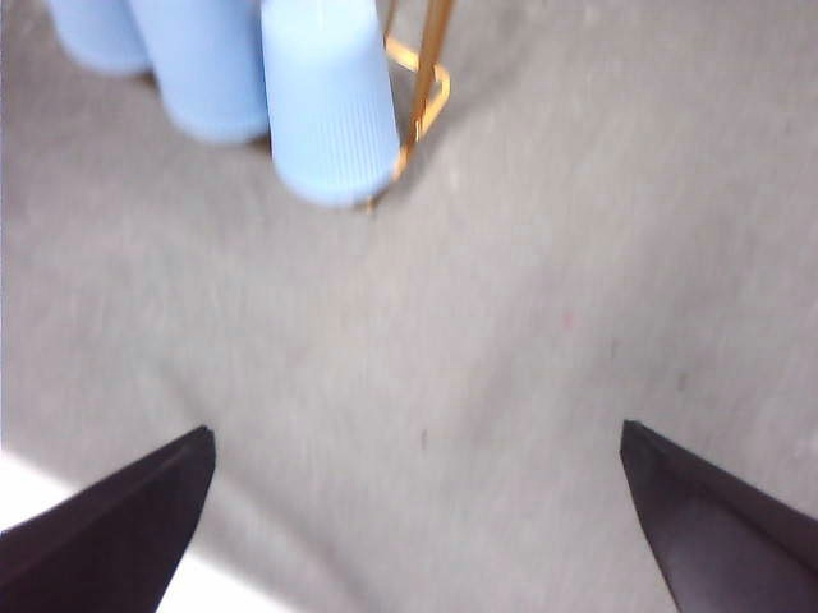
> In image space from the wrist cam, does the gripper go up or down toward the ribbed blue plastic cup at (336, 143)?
Up in the wrist-cam view.
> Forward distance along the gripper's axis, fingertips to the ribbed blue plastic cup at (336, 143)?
Something like 225 millimetres.
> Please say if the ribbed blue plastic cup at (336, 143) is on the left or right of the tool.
Hmm, left.
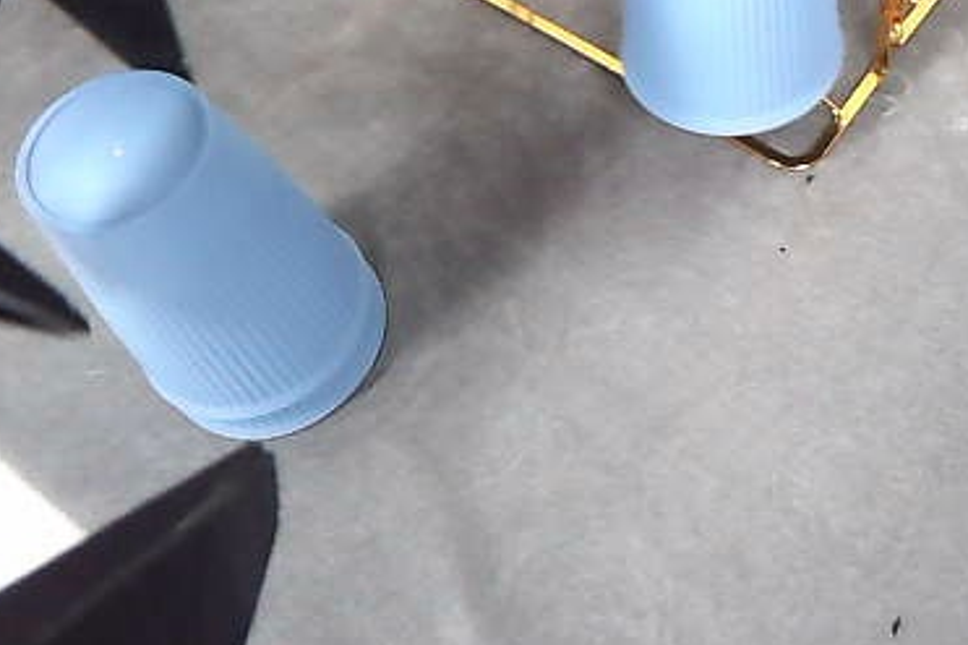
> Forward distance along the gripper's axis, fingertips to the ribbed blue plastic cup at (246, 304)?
Something like 224 millimetres.
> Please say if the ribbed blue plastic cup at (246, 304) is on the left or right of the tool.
Hmm, left.
